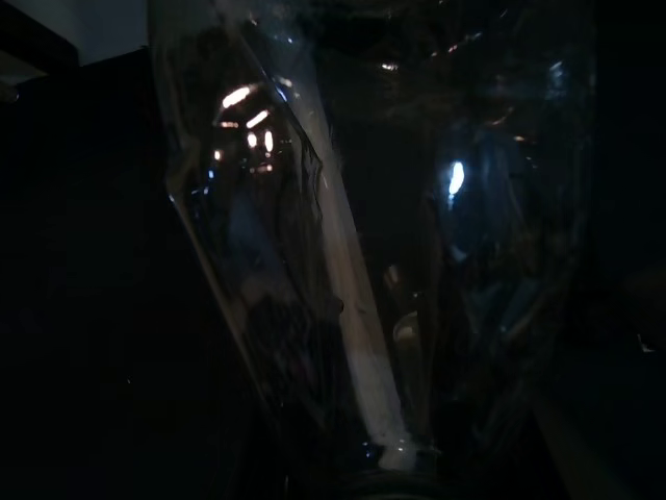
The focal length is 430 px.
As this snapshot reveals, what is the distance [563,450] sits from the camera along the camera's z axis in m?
0.064

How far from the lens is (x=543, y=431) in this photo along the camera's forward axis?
68 millimetres

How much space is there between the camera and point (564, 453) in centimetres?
6.3
